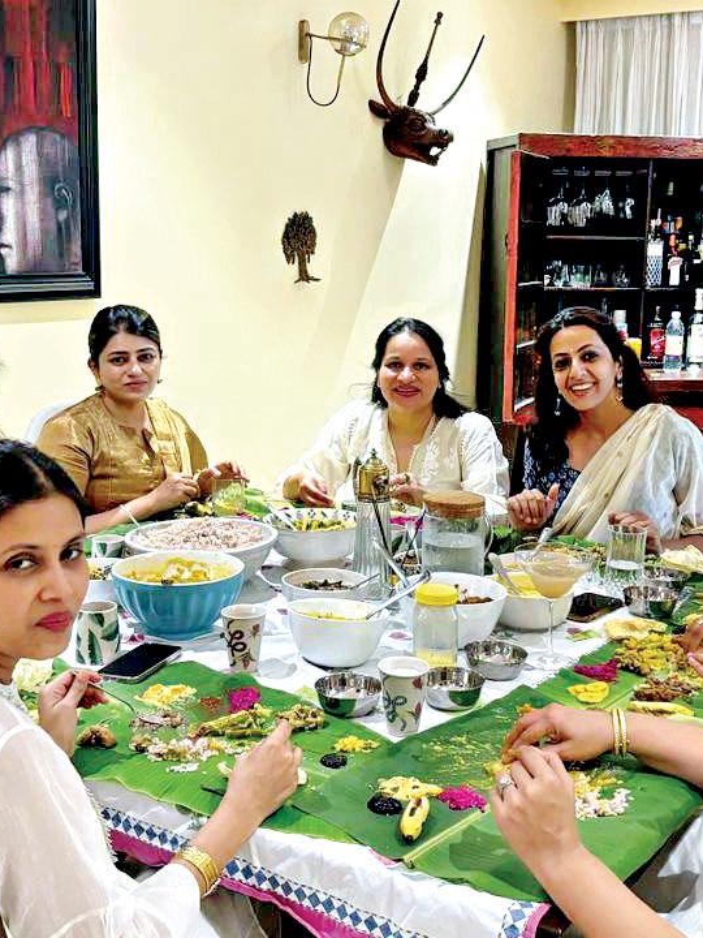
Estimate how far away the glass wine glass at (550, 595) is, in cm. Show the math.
Endpoints: (549, 548), (549, 632)
True size ≈ 15.5 cm
Apparent size = 632 - 548 = 84 px
Focal length ≈ 1080 px
Distance from the camera = focal length · true size / apparent size = 1080 · 15.5 / 84 = 199.3 cm
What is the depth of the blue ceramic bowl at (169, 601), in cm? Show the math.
Endpoints: (110, 578), (245, 578)
True size ≈ 24.2 cm
Apparent size = 245 - 110 = 135 px
Distance from the camera = focal length · true size / apparent size = 1080 · 24.2 / 135 = 193.6 cm
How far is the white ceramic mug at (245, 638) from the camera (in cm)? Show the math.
Endpoints: (245, 603), (236, 671)
True size ≈ 11.5 cm
Apparent size = √((245 - 236)² + (671 - 603)²) = 69 px
Distance from the camera = focal length · true size / apparent size = 1080 · 11.5 / 69 = 180.0 cm
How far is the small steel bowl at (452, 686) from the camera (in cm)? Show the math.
Endpoints: (426, 686), (483, 686)
True size ≈ 8.7 cm
Apparent size = 483 - 426 = 57 px
Distance from the camera = focal length · true size / apparent size = 1080 · 8.7 / 57 = 164.8 cm
